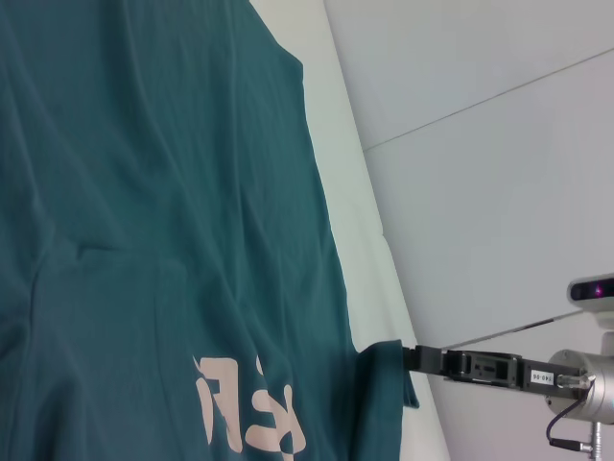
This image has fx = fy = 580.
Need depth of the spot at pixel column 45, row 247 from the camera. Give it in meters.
about 0.229 metres
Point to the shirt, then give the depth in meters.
column 143, row 239, 0.303 metres
